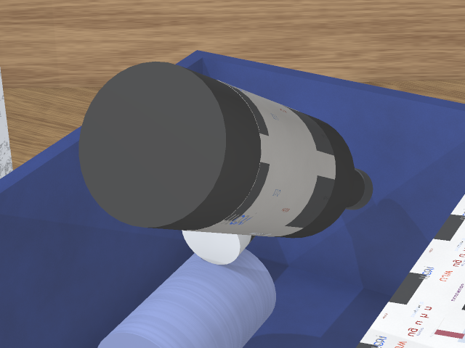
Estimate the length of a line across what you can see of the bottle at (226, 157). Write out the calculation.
True size ≈ 7.5 cm
Opposite edges: (220, 233), (232, 85)
Size in pixels = √((232 − 220)² + (233 − 85)²) = 148 px
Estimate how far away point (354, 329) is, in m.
0.773
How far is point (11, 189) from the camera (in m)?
0.627
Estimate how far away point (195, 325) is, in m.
0.622
